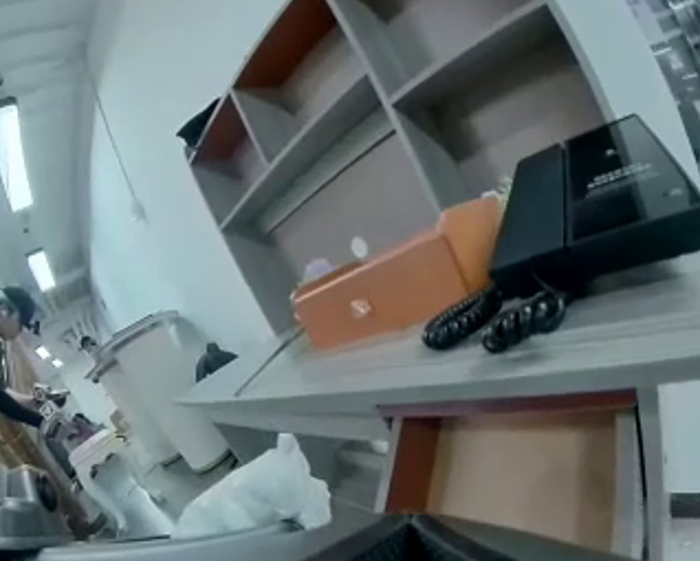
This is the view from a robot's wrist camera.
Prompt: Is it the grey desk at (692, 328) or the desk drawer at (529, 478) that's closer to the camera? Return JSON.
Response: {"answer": "grey desk"}

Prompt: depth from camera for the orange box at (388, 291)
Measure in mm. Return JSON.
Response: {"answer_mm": 304}

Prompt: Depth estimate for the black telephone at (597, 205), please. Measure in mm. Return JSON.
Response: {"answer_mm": 151}

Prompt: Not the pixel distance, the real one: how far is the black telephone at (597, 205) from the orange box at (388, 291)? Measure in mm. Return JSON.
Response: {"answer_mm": 191}

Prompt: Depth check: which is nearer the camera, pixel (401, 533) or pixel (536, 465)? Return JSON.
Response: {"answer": "pixel (401, 533)"}

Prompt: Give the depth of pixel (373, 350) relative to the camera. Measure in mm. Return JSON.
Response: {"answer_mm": 280}

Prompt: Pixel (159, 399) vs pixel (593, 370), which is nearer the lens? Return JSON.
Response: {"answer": "pixel (593, 370)"}

